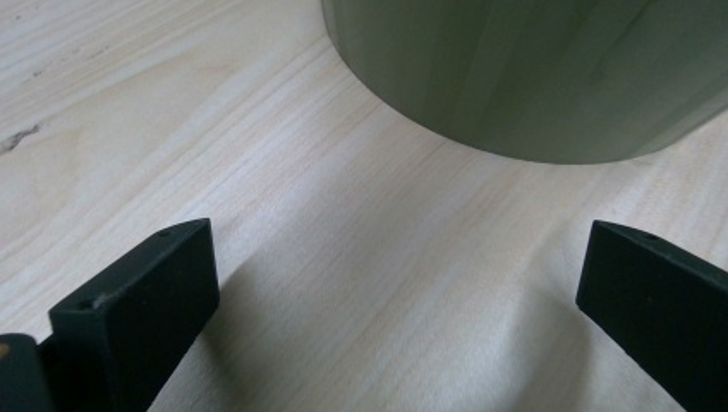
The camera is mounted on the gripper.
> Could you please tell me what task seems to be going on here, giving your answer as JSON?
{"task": "possibly approaching a rounded green object with an open gripper", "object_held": false}
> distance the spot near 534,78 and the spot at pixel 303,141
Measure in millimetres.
68
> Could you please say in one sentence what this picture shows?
The picture shows two black gripper fingers over a pale wooden surface, with part of a smooth, rounded, dull green object at the top right.
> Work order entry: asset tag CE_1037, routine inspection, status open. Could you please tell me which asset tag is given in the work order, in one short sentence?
The asset tag is CE_1037.
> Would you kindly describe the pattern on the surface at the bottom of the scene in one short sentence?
The pale surface has a streaky wood grain running diagonally.
